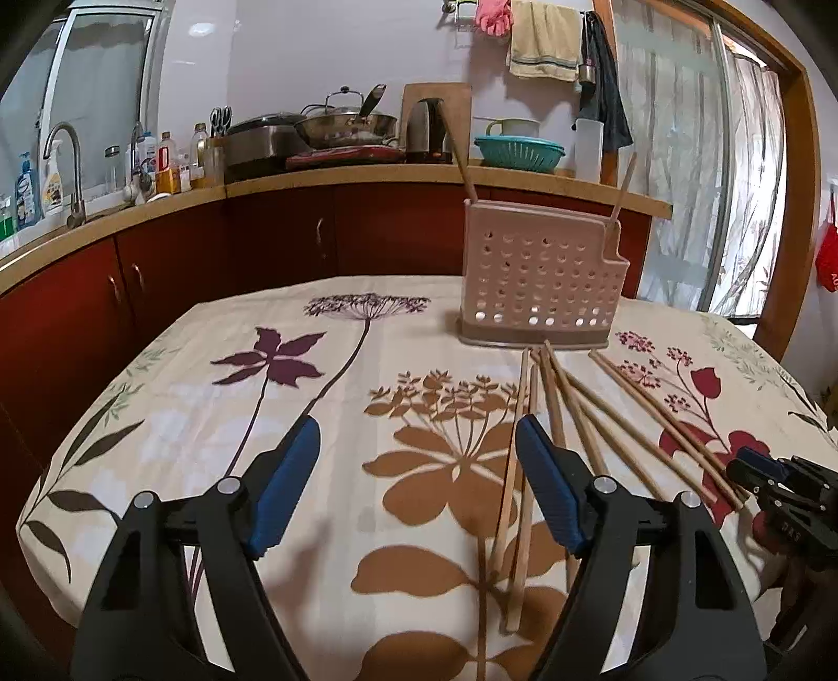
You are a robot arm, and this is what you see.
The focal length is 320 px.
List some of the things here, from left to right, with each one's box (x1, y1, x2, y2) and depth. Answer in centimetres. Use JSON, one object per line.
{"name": "silver rice cooker", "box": [223, 113, 311, 181], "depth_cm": 81.8}
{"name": "wooden cutting board", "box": [400, 82, 472, 162], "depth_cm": 92.8}
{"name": "electric kettle", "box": [406, 98, 453, 163], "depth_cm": 82.2}
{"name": "teal plastic basket", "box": [475, 135, 566, 173], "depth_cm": 79.6}
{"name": "wooden chopstick", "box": [489, 349, 529, 576], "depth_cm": 14.5}
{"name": "wooden chopstick", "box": [506, 364, 538, 632], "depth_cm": 13.3}
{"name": "wooden chopstick", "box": [537, 346, 579, 594], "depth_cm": 27.5}
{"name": "wooden chopstick", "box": [544, 340, 609, 476], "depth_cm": 19.4}
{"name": "wooden chopstick", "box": [567, 372, 718, 504], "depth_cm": 20.6}
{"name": "wooden chopstick", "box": [580, 403, 666, 501], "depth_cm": 21.6}
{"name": "wooden chopstick", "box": [589, 350, 744, 510], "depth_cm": 25.8}

